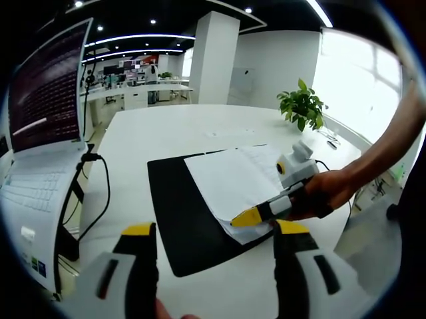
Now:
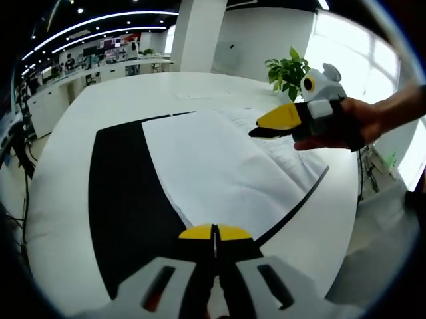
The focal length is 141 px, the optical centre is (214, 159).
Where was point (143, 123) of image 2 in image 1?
[185, 160]
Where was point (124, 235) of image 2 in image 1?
[185, 233]
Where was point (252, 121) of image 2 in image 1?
[267, 158]
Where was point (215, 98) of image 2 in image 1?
[236, 136]
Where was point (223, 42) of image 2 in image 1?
[238, 68]
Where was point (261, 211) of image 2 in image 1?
hidden
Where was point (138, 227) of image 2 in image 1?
[194, 228]
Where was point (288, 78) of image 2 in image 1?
[297, 110]
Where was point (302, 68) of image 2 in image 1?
[310, 98]
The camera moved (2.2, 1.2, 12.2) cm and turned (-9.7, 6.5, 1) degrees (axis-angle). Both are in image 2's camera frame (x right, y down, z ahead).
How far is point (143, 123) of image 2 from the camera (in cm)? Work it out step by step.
Same point in image 1: (185, 160)
Lens distortion: too large to triangulate
Estimated depth ≈ 27.0 cm
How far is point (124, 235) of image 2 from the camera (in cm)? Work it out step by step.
Same point in image 1: (185, 233)
Lens distortion: too large to triangulate
Estimated depth ≈ 11.2 cm
